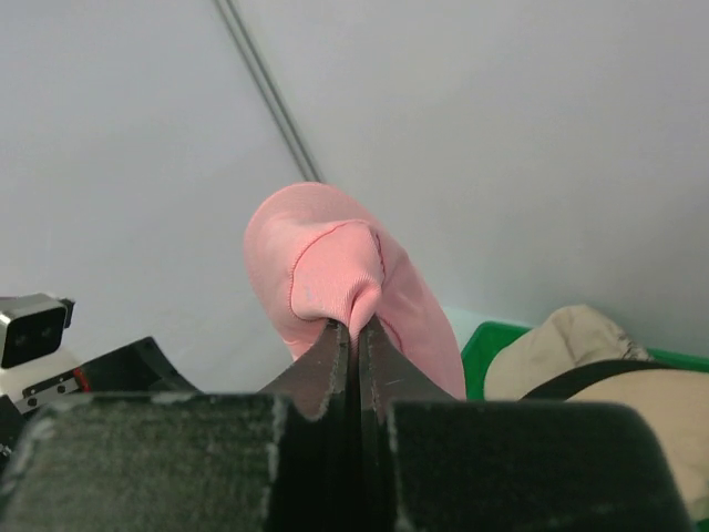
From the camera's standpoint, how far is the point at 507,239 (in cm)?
68.1

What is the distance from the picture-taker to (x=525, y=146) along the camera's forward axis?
0.557 m

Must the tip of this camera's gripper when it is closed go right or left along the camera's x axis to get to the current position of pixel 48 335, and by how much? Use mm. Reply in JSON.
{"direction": "left", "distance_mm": 224}

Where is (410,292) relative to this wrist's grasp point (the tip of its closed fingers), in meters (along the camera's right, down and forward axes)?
(0.021, -0.008, 0.020)

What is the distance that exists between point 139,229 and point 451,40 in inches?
22.50

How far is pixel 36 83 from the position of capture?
619mm

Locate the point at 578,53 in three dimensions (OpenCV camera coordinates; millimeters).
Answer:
(229, -224, 447)

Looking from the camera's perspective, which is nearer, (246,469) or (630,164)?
(246,469)

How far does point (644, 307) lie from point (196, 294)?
2.402 ft

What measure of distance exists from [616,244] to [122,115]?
762 millimetres

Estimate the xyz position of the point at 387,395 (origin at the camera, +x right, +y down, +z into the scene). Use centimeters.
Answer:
(0.5, 2.3, 7.7)

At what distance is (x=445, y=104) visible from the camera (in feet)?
1.963

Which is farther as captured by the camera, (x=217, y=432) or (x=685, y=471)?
(x=685, y=471)

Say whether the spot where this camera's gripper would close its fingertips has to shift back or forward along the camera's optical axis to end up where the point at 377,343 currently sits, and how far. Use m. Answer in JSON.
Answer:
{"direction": "back", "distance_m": 0.040}

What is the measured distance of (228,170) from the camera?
82.2 centimetres

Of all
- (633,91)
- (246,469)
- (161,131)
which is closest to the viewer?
(246,469)

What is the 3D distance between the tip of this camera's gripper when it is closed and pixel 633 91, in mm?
446

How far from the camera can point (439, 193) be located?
718 millimetres

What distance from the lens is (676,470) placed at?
0.441 m

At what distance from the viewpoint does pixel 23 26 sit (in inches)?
23.79

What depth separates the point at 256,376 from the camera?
0.913 m

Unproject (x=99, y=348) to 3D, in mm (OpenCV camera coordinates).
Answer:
(-434, 133, 716)

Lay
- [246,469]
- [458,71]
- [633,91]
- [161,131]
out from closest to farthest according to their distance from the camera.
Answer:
[246,469] < [633,91] < [458,71] < [161,131]

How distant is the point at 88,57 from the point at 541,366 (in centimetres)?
82.1

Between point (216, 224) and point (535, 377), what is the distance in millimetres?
609

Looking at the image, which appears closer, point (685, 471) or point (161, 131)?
point (685, 471)

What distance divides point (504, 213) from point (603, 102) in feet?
0.716
